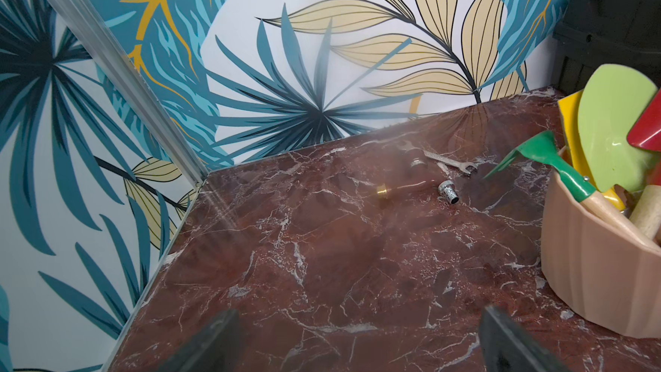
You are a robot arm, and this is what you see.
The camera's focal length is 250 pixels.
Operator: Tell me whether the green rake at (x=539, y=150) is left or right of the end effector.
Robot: Pretty sure it's right.
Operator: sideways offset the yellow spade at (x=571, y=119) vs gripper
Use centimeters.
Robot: 18 cm right, approximately.
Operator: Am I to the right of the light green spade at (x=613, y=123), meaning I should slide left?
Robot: No.
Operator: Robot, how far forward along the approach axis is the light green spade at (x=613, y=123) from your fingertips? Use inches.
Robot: Approx. 6 in.
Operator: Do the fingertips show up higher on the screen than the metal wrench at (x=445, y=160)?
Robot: No.
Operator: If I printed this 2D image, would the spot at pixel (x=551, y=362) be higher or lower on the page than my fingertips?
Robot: In the 2D image, the spot at pixel (x=551, y=362) appears lower than the fingertips.
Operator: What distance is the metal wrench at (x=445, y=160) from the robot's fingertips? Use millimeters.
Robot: Around 368 mm, I'd say.
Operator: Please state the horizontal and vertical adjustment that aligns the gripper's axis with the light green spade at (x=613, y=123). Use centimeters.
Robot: Move 22 cm right and 3 cm up.
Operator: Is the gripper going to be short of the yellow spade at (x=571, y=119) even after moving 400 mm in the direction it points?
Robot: No.
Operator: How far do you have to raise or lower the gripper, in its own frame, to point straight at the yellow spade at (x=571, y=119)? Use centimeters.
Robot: The TCP, moving up or down in the tool frame to center on the yellow spade at (x=571, y=119), needs to go 3 cm up.
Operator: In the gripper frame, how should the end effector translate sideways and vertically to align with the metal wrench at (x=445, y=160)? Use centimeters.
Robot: It's 15 cm right and 8 cm down in the gripper's frame.
